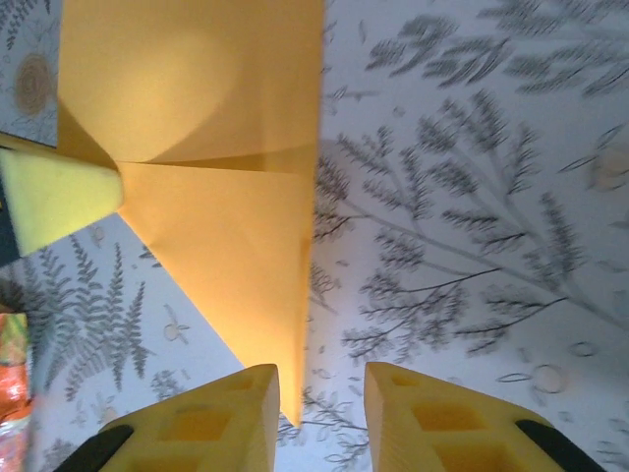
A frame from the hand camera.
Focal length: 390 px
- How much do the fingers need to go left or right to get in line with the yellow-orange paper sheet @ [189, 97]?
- Left 2.2 in
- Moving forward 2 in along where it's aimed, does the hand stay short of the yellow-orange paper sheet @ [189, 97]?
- Yes
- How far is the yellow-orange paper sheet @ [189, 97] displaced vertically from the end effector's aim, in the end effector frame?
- Up 2.2 in
